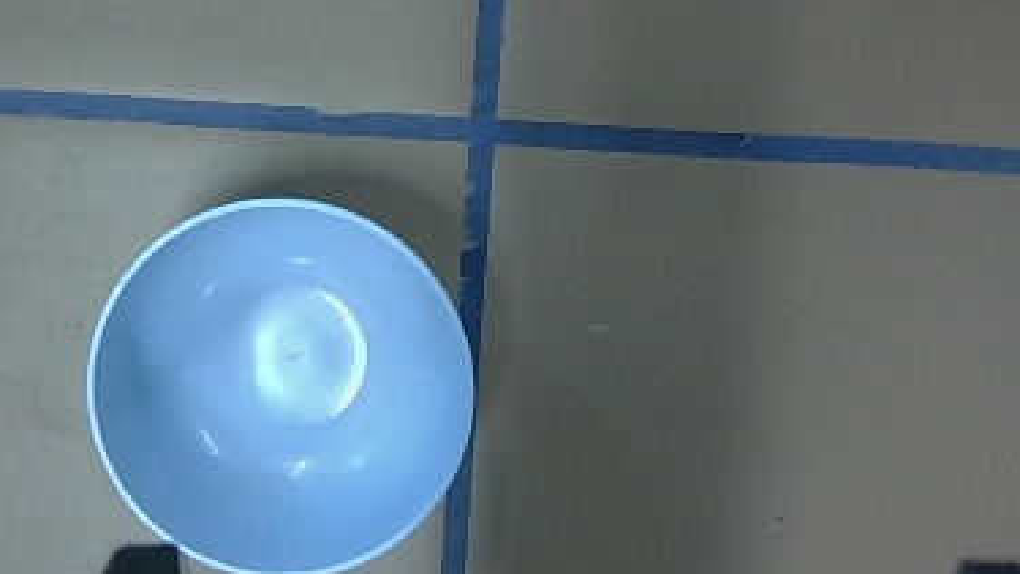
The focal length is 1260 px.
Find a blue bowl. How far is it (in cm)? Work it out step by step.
Pixel: (278, 365)
Endpoints: (88, 389), (471, 389)
Span in the image = 471 - 88 = 383 px
True span ~ 13.9 cm
Depth = focal length * true span / span in the image = 1260 * 13.9 / 383 = 45.7 cm
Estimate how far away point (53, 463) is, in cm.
50.9
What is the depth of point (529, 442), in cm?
50.4
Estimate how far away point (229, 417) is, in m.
0.497
